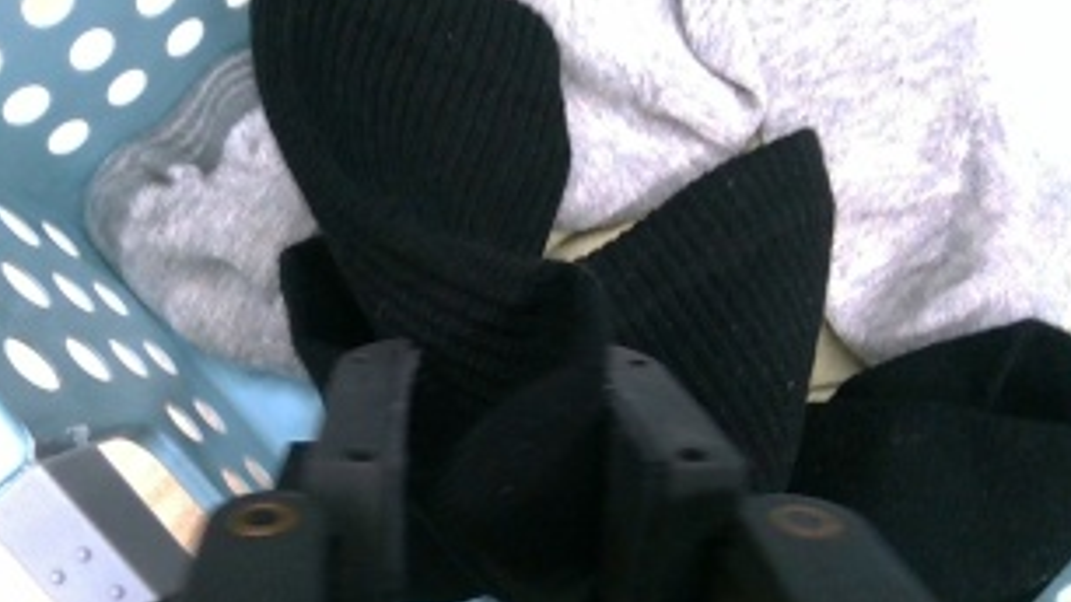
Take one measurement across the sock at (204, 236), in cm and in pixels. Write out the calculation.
True size: about 5.4 cm
Endpoints: (161, 125), (256, 366)
Apparent size = sqrt((256 - 161)^2 + (366 - 125)^2) = 259 px
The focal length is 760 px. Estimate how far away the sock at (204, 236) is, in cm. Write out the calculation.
Depth = focal length * true size / apparent size = 760 * 5.4 / 259 = 15.8 cm
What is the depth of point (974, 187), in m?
0.154
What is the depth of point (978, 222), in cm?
15.3
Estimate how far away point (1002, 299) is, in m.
0.150
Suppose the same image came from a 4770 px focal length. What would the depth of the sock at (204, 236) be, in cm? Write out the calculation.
Depth = focal length * true size / apparent size = 4770 * 5.4 / 259 = 99.5 cm
